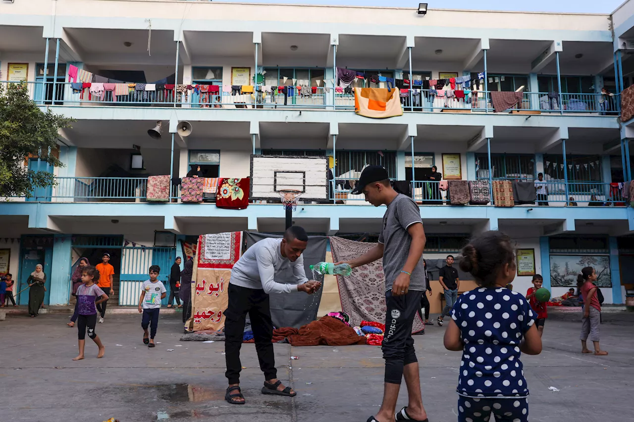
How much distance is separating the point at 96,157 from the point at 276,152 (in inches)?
315

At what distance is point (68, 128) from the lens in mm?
18547

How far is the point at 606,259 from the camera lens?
19734mm

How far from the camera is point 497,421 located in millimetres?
2484

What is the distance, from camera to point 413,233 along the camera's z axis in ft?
12.0

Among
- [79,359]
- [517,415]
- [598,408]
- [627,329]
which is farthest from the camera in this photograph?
[627,329]

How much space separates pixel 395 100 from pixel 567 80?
8.46m

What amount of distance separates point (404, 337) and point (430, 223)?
16.3 meters

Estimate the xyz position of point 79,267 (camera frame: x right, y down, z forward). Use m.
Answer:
(-5.47, 1.31, 11.18)

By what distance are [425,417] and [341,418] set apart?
2.19 ft

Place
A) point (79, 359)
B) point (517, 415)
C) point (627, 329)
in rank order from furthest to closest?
point (627, 329) → point (79, 359) → point (517, 415)

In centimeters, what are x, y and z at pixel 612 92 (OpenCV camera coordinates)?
(1268, -509, 2075)

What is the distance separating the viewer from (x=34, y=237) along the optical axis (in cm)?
1889

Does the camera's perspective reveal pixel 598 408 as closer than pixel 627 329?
Yes

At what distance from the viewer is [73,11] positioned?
739 inches

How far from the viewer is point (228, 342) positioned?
4598 mm

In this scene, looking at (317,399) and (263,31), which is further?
(263,31)

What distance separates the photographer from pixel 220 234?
36.4ft

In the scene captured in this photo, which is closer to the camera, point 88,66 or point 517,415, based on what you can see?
point 517,415

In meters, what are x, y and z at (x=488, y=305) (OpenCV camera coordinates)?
(0.89, 0.49, 2.52)

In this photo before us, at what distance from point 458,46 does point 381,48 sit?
3102 millimetres

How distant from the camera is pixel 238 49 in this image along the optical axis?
1959 cm

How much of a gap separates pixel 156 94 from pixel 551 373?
17.2 meters
